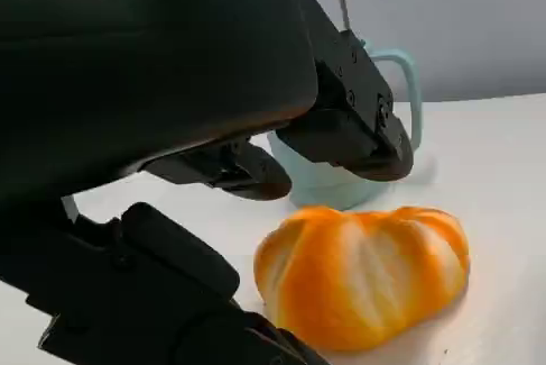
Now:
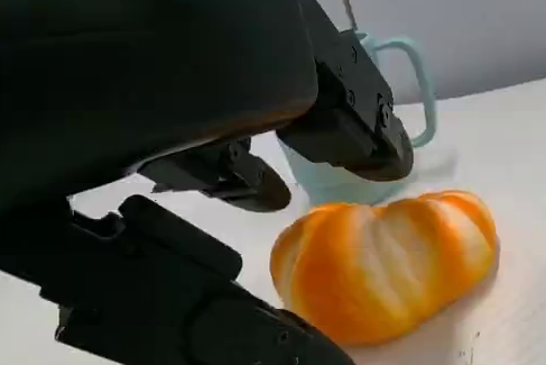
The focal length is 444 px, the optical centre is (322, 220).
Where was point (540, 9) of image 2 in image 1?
[529, 24]
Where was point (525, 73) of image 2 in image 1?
[506, 84]
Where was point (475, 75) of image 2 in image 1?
[459, 80]
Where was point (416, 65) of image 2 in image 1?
[410, 79]
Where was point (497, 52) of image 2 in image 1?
[482, 60]
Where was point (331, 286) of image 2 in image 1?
[316, 299]
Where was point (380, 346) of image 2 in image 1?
[355, 354]
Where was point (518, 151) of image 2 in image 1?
[494, 167]
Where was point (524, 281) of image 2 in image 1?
[490, 303]
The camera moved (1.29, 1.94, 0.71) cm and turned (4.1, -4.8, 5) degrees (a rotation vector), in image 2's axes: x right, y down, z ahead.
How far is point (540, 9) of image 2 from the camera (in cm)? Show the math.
Match in image 1: (529, 24)
Lens distortion: small
With the camera's turn undone = (529, 24) rotated by (-4.1, 4.8, -5) degrees = (552, 35)
Parallax in y = 35 − 9 = 26 px
Pixels from centre = 35 − 220 = -185 px
Depth = (focal length × move down − pixels from centre × move ahead) / parallax = (444 × 1.94 − (-185) × 0.71) / 26 = (861.36 − (-131.35)) / 26 = 992.71 / 26 = 38.2 cm
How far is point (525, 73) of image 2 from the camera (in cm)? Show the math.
Match in image 1: (506, 84)
Lens distortion: small
With the camera's turn undone = (506, 84) rotated by (-4.1, 4.8, -5) degrees = (535, 96)
Parallax in y = 96 − 73 = 23 px
Pixels from centre = 96 − 220 = -124 px
Depth = (focal length × move down − pixels from centre × move ahead) / parallax = (444 × 1.94 − (-124) × 0.71) / 23 = (861.36 − (-88.04)) / 23 = 949.4 / 23 = 41.3 cm
